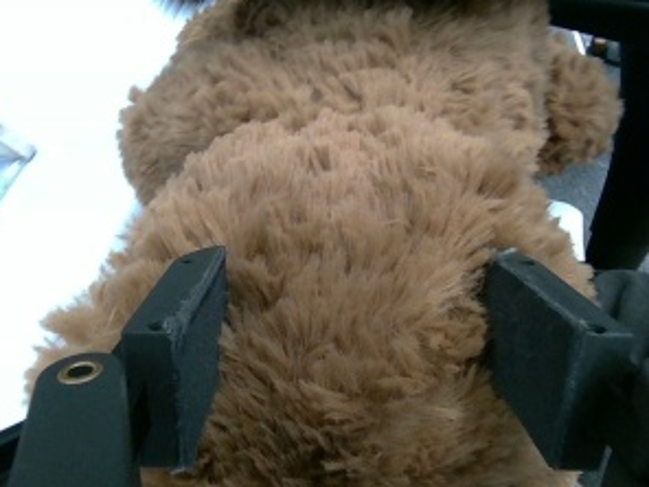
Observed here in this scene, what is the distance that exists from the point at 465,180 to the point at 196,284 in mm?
60

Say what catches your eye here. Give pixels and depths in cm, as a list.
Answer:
- brown teddy bear [360, 316]: 9.2 cm

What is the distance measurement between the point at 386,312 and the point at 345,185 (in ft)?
0.093

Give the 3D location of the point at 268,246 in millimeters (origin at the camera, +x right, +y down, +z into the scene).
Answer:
(-11, 1, 96)

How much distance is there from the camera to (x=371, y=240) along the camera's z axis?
0.096m

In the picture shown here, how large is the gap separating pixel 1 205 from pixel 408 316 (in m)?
0.260

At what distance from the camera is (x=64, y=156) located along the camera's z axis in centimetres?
28.1

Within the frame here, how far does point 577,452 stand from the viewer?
0.241ft

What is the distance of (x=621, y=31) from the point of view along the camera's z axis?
1.063ft

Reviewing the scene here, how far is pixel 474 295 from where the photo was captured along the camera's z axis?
3.82 inches

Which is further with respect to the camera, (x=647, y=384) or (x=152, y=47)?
(x=152, y=47)

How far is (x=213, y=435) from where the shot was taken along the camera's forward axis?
0.092m

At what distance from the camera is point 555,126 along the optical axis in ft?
0.630

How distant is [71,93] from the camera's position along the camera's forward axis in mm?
316

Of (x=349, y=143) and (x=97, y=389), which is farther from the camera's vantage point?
(x=349, y=143)

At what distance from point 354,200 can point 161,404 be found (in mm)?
53

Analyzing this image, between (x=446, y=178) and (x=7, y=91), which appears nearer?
(x=446, y=178)

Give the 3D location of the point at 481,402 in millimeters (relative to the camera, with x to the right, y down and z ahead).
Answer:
(31, 31, 94)
